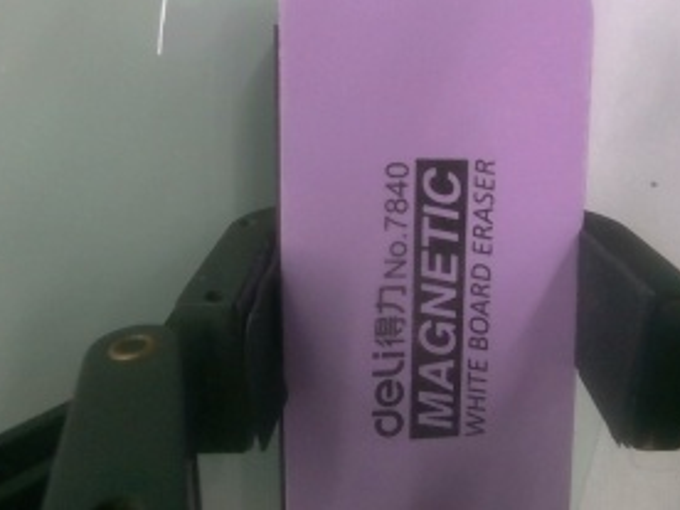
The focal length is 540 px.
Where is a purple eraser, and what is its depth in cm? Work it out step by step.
Pixel: (437, 40)
Edges: (282, 229), (577, 229)
Size in pixels = 577 - 282 = 295 px
Physical size: about 4.7 cm
Depth = focal length * physical size / size in pixels = 540 * 4.7 / 295 = 8.6 cm
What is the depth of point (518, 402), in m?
0.086
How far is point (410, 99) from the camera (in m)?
0.080
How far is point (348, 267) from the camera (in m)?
0.081
